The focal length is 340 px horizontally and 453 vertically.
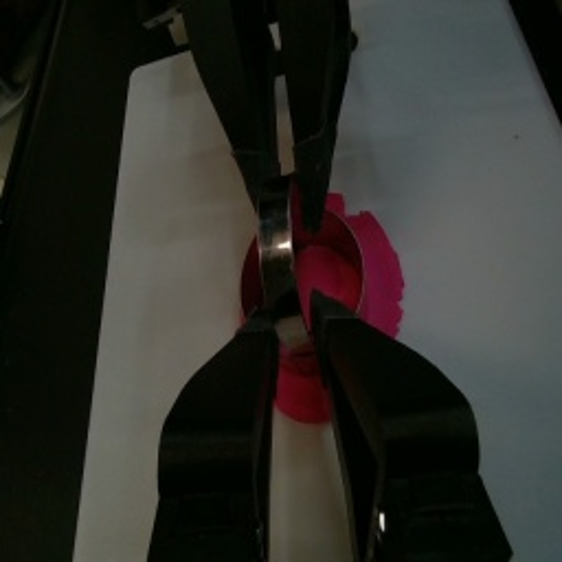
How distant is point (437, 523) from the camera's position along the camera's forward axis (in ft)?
0.211

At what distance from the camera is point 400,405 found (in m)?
0.074

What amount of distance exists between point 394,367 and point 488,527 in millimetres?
32

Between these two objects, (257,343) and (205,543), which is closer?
(205,543)

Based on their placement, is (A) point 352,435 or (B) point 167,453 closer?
(B) point 167,453

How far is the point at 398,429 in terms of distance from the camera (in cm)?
7.1

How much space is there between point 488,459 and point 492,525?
0.100 metres

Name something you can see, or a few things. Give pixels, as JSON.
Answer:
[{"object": "cutter", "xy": [275, 238]}]

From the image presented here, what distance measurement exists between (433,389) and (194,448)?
0.054m

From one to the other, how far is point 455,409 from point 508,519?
0.337 ft

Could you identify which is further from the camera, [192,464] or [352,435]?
[352,435]

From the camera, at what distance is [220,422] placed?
73 millimetres

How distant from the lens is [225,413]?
0.075 metres

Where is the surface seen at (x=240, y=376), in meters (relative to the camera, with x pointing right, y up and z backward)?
(-0.010, -0.018, -0.089)

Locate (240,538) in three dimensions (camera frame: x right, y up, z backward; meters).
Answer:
(-0.007, -0.036, -0.064)

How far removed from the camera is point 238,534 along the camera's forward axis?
65 millimetres

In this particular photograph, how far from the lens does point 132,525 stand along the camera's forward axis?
0.171 meters

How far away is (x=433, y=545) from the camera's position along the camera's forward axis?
62 mm
